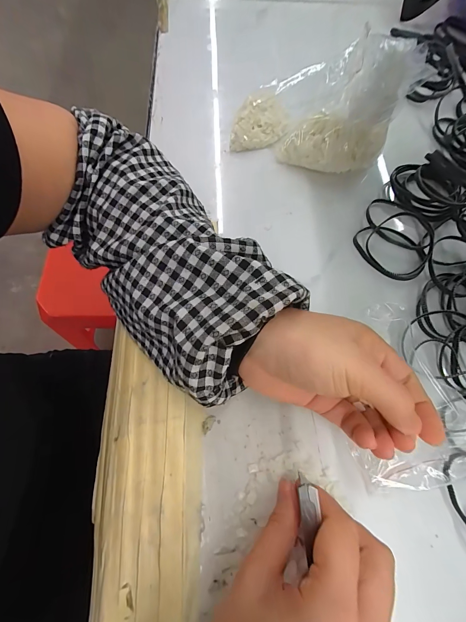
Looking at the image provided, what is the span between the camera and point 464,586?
183 millimetres

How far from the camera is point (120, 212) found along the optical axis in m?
0.201

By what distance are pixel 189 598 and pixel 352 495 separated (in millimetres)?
124

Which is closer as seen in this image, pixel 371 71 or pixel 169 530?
pixel 169 530

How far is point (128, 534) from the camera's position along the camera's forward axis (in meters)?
0.180

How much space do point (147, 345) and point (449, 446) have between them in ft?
0.752

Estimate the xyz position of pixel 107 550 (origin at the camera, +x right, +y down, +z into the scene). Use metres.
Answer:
(-0.081, 0.154, 0.179)

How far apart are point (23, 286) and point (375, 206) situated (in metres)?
1.222

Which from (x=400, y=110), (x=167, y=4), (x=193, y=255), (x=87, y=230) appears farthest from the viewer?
(x=167, y=4)

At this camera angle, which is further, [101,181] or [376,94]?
[376,94]

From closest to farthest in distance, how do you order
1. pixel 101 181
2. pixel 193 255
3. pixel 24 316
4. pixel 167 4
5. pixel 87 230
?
pixel 193 255, pixel 101 181, pixel 87 230, pixel 167 4, pixel 24 316

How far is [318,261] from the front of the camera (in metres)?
0.264

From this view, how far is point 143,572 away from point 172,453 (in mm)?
69

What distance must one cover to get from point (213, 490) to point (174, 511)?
2.8 cm

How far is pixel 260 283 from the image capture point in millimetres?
153

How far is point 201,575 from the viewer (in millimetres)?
179

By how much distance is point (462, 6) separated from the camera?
0.436 meters

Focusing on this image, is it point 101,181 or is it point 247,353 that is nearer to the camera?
point 247,353

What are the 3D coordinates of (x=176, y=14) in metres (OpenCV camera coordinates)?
(-0.080, -0.420, 0.393)

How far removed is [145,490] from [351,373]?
156 mm

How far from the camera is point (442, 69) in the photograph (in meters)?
0.360

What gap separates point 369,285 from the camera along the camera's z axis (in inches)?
10.01

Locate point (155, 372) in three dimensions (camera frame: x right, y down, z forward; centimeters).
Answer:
(-6.0, 4.7, 21.3)
